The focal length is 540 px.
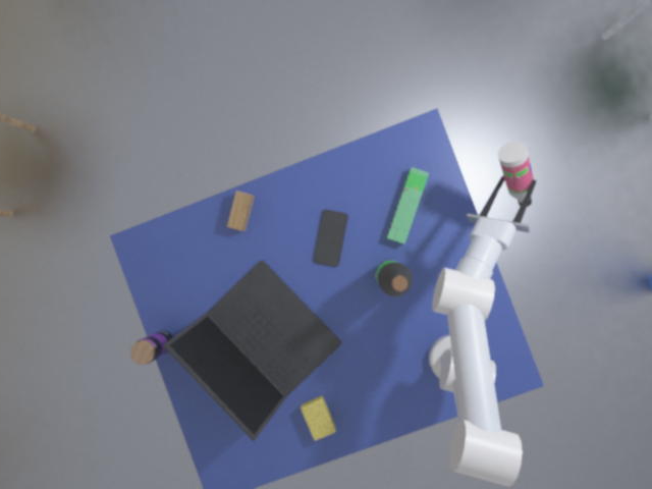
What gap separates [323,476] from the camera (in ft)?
7.37

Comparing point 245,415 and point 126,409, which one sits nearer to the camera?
point 245,415

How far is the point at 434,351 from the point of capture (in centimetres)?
134.0

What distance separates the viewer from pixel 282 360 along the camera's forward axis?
138.2 centimetres

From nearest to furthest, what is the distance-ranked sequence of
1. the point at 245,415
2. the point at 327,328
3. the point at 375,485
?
the point at 245,415 < the point at 327,328 < the point at 375,485

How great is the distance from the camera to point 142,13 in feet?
7.47

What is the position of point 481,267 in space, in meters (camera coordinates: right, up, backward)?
(0.307, -0.045, -1.065)

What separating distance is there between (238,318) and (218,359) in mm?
124

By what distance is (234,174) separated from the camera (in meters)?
2.26

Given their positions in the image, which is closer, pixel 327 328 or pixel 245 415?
pixel 245 415

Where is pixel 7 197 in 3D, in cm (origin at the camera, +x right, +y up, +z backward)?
(-138.0, 20.5, -230.9)

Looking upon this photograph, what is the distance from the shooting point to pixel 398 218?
4.408 feet

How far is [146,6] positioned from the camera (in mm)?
2275

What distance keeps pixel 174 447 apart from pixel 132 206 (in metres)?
1.04

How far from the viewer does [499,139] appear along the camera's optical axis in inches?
86.77

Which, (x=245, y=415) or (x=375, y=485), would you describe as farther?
(x=375, y=485)

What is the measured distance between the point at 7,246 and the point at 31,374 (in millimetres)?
565

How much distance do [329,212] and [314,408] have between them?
1.628 feet

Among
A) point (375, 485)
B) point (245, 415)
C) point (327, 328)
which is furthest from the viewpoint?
point (375, 485)

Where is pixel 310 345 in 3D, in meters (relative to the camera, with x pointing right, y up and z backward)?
(-0.041, -0.261, -1.378)

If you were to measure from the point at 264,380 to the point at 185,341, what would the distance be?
0.751 ft

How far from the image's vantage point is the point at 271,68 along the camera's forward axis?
2249 mm

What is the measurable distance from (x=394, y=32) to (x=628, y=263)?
133.6 centimetres
